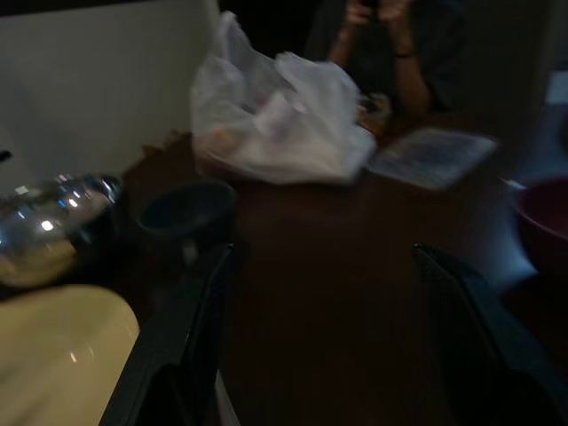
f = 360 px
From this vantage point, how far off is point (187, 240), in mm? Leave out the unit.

295

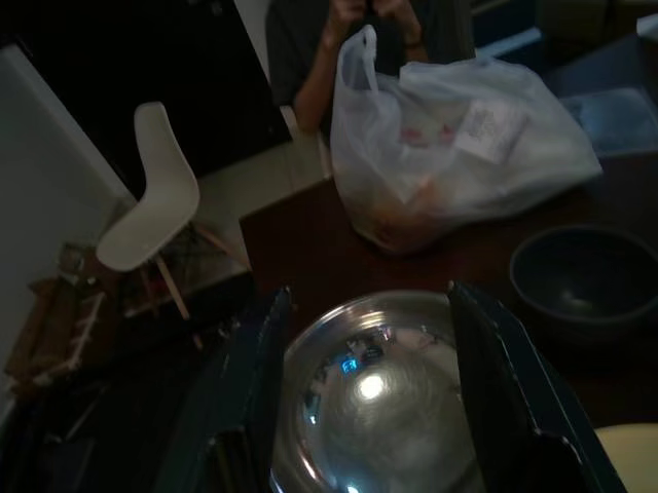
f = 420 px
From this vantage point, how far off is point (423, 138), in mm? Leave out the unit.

463

